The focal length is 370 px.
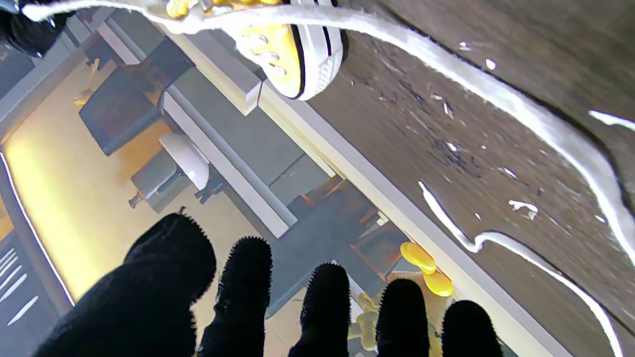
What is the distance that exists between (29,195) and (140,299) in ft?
2.353

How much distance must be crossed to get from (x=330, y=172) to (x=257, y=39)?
336 millimetres

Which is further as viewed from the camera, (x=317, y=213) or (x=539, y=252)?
(x=317, y=213)

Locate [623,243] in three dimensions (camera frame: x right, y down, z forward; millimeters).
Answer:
(126, 27, 153)

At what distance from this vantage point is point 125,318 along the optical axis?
0.057 metres

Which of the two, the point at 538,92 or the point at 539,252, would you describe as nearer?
the point at 538,92

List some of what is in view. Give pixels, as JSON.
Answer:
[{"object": "lace", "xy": [555, 136]}]

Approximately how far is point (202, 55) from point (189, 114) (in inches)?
4.87

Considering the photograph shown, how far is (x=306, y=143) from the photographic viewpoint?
1.862ft

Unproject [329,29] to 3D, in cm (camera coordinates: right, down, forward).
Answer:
(0.7, -8.8, 23.0)

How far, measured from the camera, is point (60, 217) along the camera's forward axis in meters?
0.579

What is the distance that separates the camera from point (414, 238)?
0.472 metres

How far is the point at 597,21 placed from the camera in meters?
0.103

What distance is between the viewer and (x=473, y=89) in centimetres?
16.7

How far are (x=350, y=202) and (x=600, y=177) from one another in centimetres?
38.5

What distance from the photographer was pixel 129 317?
5.7 centimetres

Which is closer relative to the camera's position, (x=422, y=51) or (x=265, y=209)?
(x=422, y=51)

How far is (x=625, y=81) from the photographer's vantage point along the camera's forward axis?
0.354ft
